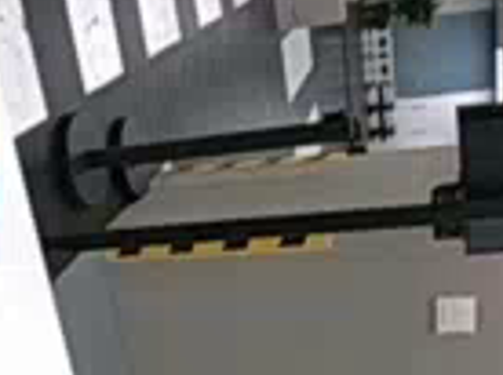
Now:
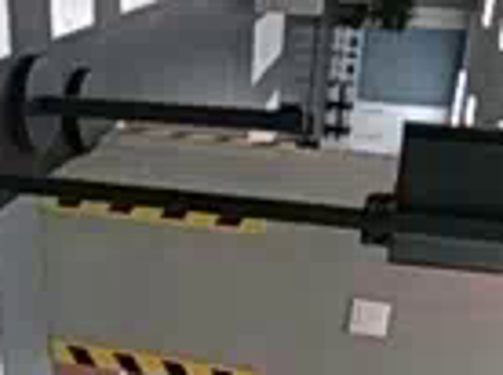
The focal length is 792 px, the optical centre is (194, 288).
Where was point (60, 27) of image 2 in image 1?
[90, 82]
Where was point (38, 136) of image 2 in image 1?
[89, 193]
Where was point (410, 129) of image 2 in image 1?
[464, 113]
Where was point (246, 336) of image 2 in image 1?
[331, 357]
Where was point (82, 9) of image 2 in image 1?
[109, 60]
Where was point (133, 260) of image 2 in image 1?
[202, 298]
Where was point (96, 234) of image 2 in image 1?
[162, 278]
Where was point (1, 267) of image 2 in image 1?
[74, 327]
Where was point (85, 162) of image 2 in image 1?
[139, 209]
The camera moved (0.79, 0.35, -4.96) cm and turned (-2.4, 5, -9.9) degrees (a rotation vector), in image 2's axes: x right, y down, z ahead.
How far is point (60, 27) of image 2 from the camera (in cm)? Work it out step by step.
In image 1: (90, 82)
Lens distortion: small
Without the rotation = (90, 82) rotated by (2.4, -5, 9.9) degrees = (58, 22)
Parallax in y = 22 - 27 = -5 px, too small to triangulate
Estimated depth: about 273.2 cm
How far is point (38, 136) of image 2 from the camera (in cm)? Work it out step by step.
In image 1: (89, 193)
Lens distortion: small
Without the rotation = (89, 193) rotated by (2.4, -5, 9.9) degrees = (38, 135)
Parallax in y = 135 - 136 = -1 px, too small to triangulate
Estimated depth: about 263.4 cm
